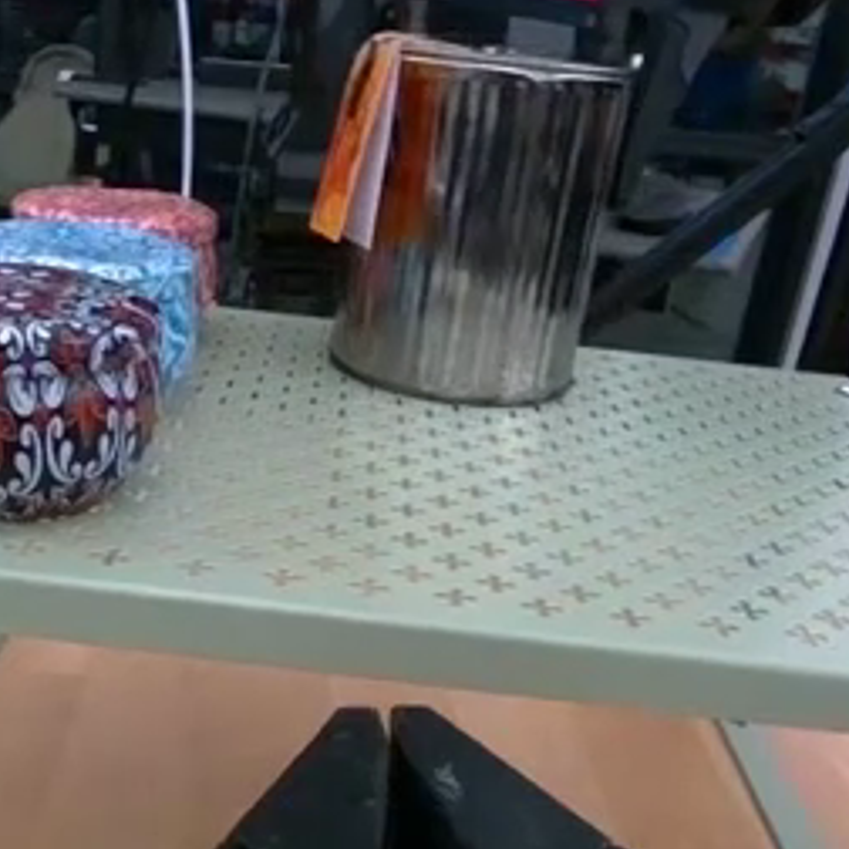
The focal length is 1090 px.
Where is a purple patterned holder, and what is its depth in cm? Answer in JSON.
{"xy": [1, 352], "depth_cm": 18.2}
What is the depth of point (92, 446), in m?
0.195
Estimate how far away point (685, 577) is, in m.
0.211
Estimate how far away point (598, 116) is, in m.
0.282
